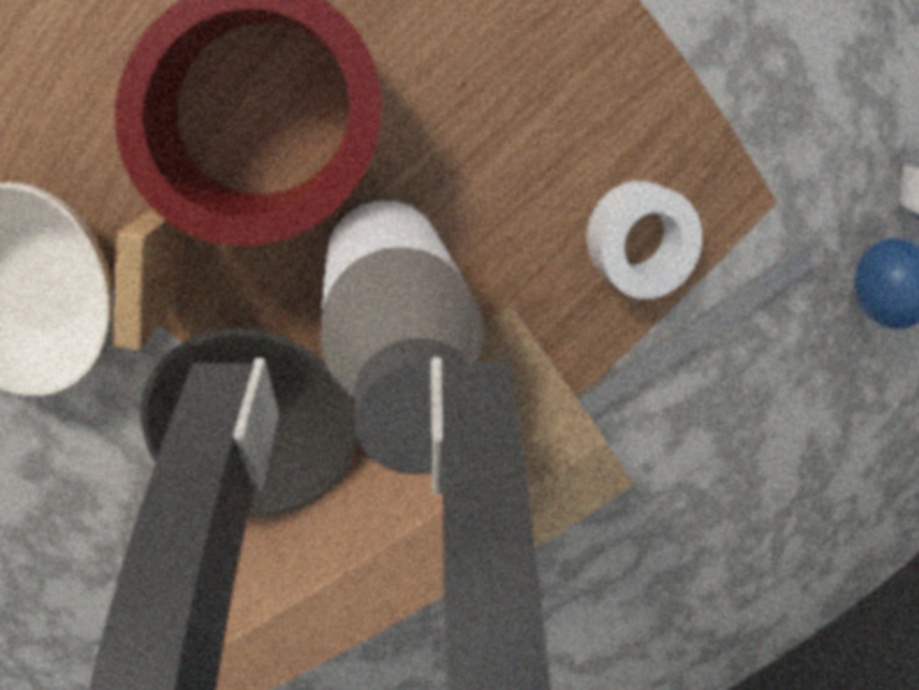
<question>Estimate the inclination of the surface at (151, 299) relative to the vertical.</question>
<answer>1 degree</answer>
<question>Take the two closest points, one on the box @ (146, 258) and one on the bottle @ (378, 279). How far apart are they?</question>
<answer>6.7 cm</answer>
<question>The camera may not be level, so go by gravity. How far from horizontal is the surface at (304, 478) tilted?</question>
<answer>60 degrees</answer>
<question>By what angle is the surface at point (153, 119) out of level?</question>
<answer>89 degrees</answer>
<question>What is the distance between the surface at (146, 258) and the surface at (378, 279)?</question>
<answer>9.8 cm</answer>
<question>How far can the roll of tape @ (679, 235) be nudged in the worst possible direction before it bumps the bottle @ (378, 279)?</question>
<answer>7.5 cm</answer>
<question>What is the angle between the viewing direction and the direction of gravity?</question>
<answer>27 degrees</answer>
